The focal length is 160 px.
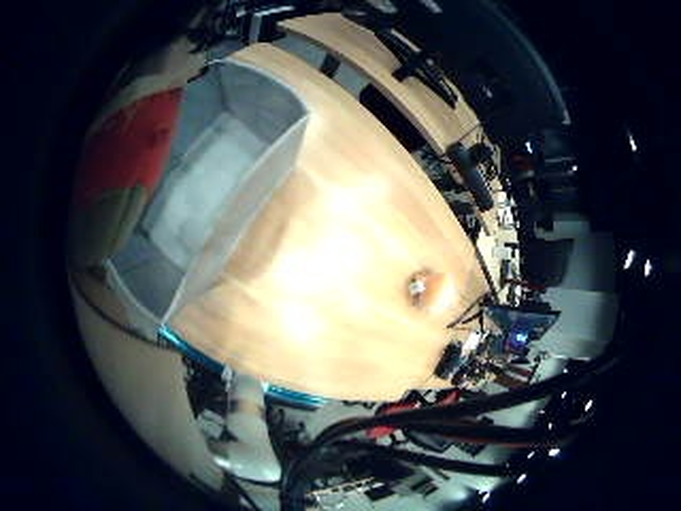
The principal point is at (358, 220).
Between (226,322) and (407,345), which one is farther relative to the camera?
(407,345)

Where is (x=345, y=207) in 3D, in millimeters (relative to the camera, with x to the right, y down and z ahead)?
(-23, -59, 364)

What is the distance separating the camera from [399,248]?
43.1 cm

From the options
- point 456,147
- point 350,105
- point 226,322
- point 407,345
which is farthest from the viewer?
point 407,345

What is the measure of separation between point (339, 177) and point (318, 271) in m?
0.218

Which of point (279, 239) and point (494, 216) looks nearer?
point (279, 239)

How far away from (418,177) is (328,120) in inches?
12.41

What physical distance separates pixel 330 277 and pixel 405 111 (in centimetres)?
51.8

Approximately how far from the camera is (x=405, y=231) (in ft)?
1.449

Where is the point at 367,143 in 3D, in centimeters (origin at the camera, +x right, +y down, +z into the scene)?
(3.0, -24.2, 39.4)

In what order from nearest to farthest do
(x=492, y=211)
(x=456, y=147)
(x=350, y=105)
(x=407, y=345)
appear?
1. (x=350, y=105)
2. (x=456, y=147)
3. (x=407, y=345)
4. (x=492, y=211)

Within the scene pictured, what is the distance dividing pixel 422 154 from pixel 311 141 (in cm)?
164.0

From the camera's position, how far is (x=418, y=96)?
41.1cm

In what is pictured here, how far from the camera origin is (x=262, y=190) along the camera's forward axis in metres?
0.228

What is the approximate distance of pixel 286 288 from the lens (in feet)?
0.997

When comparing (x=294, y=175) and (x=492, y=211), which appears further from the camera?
(x=492, y=211)

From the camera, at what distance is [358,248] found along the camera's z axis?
37.7 centimetres

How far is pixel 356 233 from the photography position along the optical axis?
0.375m

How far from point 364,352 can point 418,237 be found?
0.368 m

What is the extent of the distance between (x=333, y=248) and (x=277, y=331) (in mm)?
223

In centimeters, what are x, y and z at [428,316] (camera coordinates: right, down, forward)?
(25.6, 29.1, 49.0)

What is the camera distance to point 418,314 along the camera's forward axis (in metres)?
0.466

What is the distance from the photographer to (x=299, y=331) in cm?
31.0
